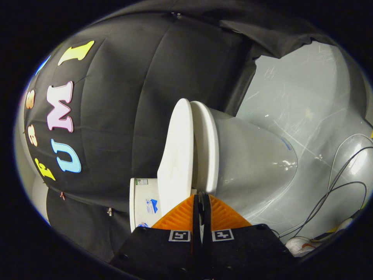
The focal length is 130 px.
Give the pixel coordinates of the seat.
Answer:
(206, 147)

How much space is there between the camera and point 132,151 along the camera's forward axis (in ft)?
2.468

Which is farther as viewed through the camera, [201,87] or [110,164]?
[110,164]

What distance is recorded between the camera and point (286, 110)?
37.2 centimetres

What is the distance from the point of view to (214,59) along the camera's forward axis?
563mm

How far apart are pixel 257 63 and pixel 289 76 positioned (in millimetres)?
295

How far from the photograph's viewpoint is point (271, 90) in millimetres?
453

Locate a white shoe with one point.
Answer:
(301, 245)

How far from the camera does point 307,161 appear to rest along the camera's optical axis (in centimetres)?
25.5

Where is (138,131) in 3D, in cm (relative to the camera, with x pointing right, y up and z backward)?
(-27.5, 5.6, -69.9)

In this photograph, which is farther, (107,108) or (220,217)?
(107,108)

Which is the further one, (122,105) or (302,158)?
(122,105)

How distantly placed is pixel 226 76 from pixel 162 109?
42.3 cm

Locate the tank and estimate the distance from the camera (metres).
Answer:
(144, 202), 0.458 metres

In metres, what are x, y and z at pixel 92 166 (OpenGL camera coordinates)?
(-0.696, -0.205, -0.732)

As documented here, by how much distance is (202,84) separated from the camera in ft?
2.078

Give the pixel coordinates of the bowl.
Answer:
[256, 163]

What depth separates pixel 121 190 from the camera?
2.949 ft

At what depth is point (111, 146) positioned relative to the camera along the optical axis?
70.2 cm

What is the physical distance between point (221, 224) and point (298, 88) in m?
0.560

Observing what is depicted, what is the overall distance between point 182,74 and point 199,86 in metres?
0.128
